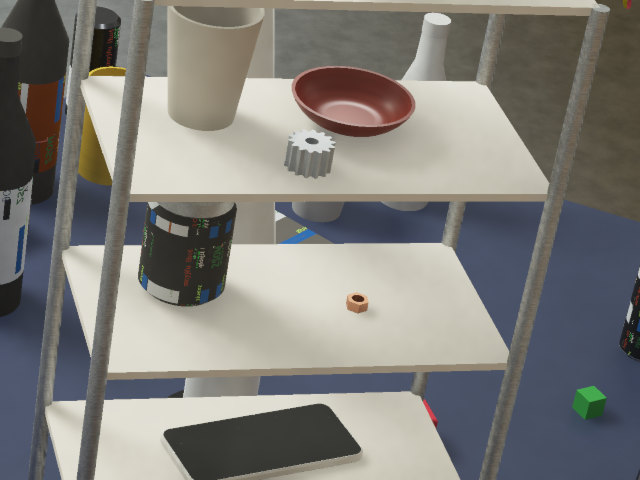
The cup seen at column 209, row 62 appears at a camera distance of 5.4 ft.
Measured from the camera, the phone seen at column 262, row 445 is 6.2 ft away.
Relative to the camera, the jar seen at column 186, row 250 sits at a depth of 5.7 ft.
